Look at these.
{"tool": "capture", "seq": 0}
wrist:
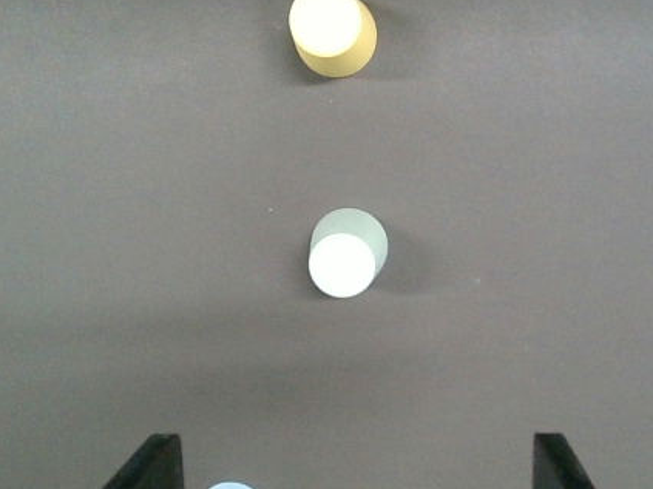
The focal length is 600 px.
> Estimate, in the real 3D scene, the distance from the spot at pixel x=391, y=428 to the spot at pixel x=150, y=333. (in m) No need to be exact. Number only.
0.27
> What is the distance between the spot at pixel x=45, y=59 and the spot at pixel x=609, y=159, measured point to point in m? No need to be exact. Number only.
0.55
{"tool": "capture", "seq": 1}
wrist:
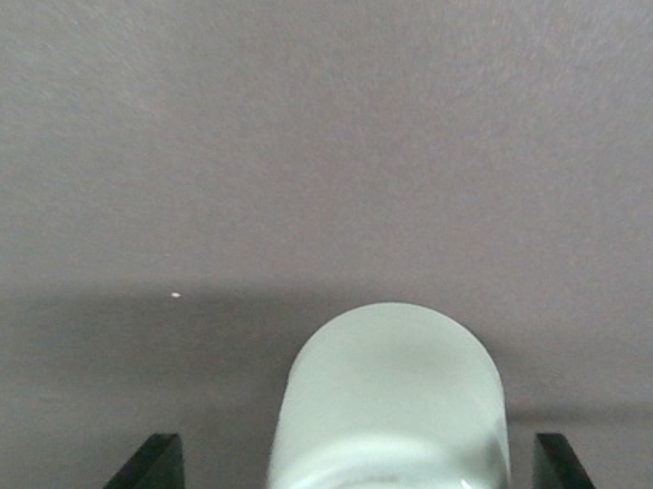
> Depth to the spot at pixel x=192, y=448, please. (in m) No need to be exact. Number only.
0.22
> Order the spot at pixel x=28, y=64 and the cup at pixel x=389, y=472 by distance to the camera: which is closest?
cup at pixel x=389, y=472
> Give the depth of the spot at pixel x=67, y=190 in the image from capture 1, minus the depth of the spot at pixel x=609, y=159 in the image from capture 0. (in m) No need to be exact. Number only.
-0.34
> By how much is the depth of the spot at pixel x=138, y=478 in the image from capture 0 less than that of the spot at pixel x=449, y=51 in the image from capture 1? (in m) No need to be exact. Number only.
0.06
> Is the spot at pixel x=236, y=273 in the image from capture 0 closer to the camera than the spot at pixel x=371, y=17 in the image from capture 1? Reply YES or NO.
NO
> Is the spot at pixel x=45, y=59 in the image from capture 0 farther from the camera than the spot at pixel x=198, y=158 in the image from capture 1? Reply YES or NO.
YES
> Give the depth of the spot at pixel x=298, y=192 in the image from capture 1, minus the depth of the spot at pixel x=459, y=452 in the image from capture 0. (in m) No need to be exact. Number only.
-0.42
